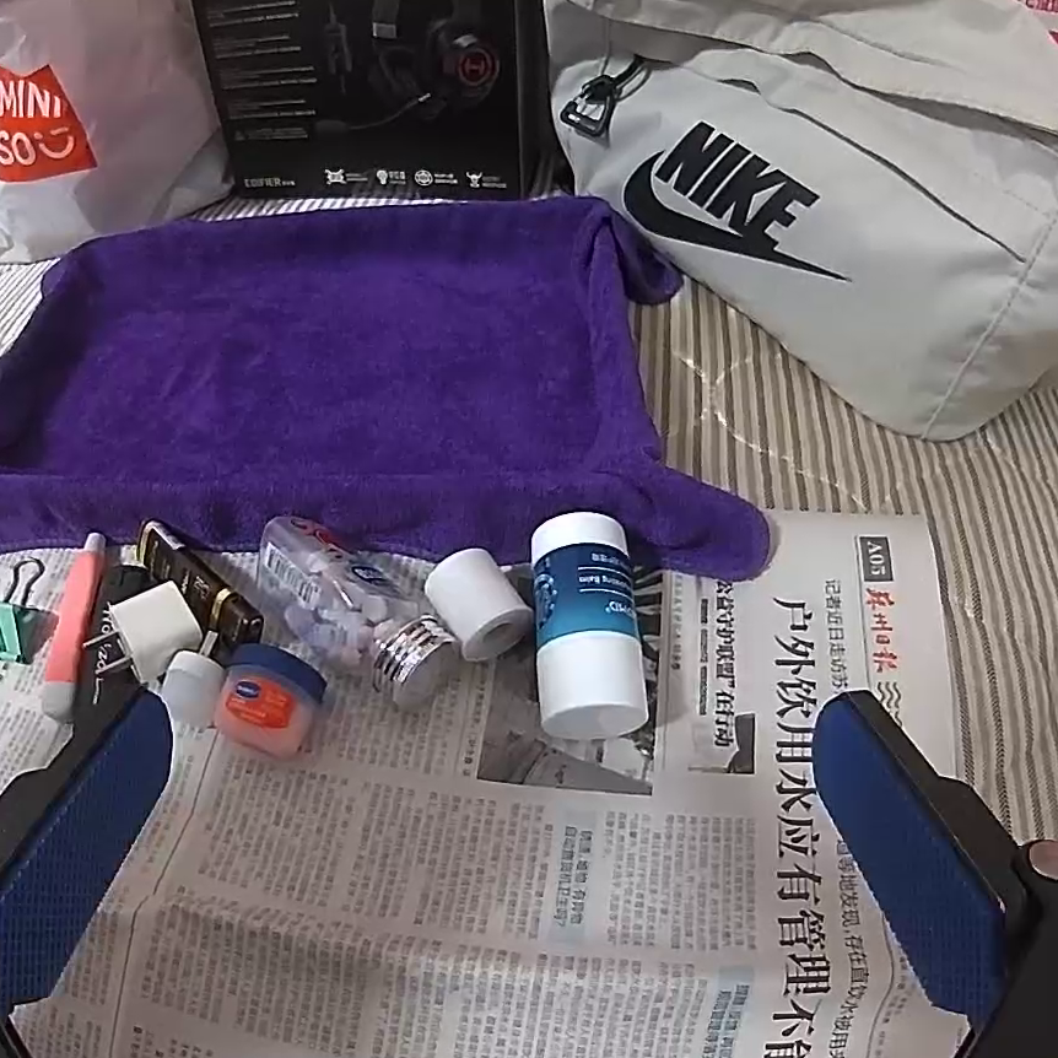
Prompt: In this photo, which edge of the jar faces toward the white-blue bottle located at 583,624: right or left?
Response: Right.

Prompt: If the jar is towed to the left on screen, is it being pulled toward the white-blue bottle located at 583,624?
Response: No.

